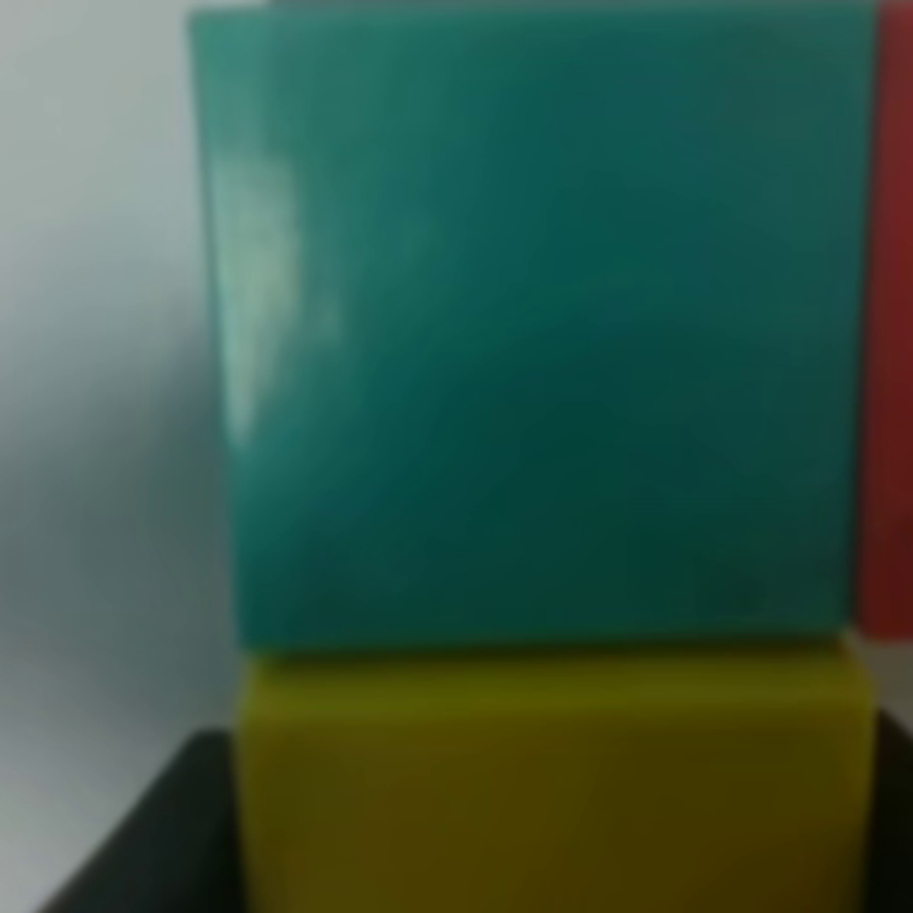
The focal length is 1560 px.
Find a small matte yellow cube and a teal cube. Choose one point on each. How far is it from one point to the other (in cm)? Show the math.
Small matte yellow cube: pixel (598, 832), depth ≈ 10.5 cm
Teal cube: pixel (534, 255), depth ≈ 9.9 cm
Difference across the image ≈ 3.8 cm
Depth difference = 10.5 - 9.9 = 0.6 cm
Total distance = √(difference across the image² + depth difference²) = √(3.8² + 0.6²) = 3.8 cm
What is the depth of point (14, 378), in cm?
13.8
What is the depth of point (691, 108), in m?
0.101
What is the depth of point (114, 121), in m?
0.134
